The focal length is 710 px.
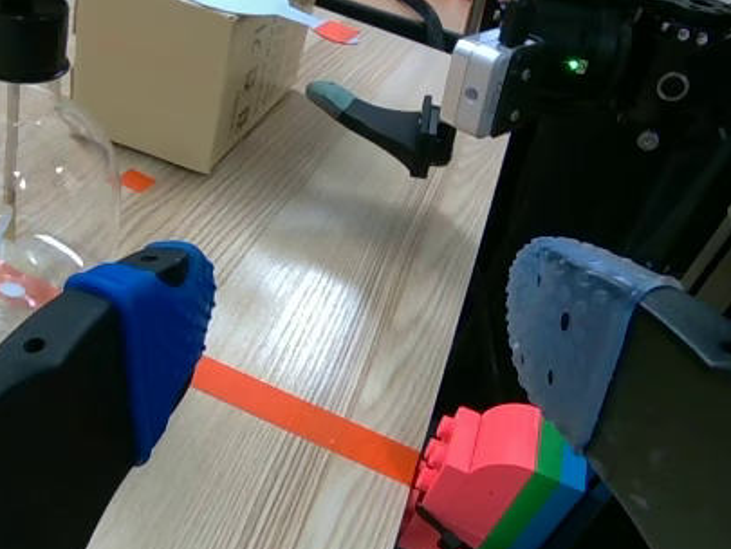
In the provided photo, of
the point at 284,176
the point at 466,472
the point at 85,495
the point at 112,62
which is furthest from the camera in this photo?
the point at 284,176

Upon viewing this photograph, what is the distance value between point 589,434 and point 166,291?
71 mm

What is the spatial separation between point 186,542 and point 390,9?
0.685m

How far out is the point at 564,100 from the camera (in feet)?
1.202

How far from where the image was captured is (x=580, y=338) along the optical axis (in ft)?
0.382

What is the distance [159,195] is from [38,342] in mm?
333

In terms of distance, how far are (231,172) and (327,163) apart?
0.246 feet

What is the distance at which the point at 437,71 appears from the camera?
0.696m

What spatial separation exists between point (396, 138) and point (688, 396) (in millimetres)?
338

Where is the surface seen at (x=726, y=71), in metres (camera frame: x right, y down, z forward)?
(0.169, -0.096, 0.343)

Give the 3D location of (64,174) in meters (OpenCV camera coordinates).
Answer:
(-0.120, -0.040, 0.272)

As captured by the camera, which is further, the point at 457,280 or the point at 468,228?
the point at 468,228

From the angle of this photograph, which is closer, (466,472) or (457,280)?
(466,472)

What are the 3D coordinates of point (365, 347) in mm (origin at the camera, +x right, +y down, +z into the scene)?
(-1, 36, 360)

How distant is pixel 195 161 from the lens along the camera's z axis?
0.432 m

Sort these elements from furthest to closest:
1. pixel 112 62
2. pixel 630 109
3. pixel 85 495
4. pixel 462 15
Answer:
pixel 462 15 > pixel 112 62 > pixel 630 109 > pixel 85 495

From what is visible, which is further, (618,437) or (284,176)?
(284,176)

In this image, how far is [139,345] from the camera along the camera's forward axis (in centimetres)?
10.6

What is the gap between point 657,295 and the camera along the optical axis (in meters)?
0.104

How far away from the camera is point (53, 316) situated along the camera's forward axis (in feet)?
0.317

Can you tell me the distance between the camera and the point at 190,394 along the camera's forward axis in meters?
0.305

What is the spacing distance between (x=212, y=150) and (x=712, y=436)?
376 millimetres

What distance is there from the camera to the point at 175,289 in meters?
0.115
